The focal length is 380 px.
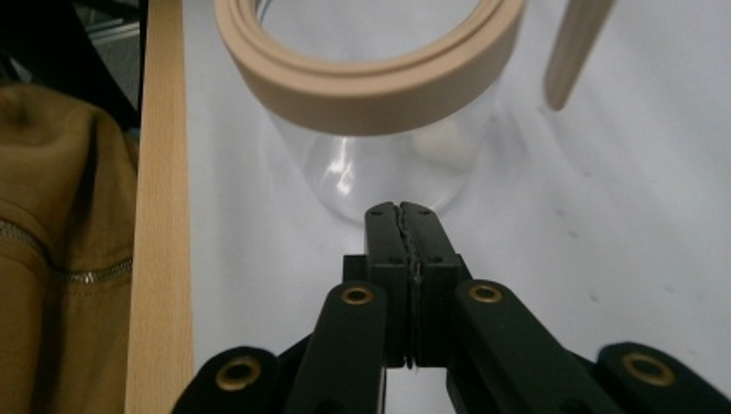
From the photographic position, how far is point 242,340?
0.15m

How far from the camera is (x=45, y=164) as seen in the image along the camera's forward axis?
194 millimetres

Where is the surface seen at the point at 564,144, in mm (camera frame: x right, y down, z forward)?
(91, -29, 170)

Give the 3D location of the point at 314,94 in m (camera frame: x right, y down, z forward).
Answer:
(-0.011, -0.024, 0.080)

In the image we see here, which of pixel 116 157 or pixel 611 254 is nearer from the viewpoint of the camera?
pixel 611 254

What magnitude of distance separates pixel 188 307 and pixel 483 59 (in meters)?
0.15

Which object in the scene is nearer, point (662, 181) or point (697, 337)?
point (697, 337)

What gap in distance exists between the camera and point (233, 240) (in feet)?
0.57

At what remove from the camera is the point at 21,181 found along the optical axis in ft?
0.58

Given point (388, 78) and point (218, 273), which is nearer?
point (388, 78)

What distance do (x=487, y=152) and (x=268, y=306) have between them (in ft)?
0.39

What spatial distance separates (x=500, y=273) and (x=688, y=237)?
0.247 ft

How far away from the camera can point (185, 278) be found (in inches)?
6.71

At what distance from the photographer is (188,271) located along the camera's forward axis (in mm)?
171

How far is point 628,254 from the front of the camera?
149 millimetres

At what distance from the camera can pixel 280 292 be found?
0.528ft

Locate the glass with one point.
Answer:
(380, 164)

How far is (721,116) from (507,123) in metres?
0.09
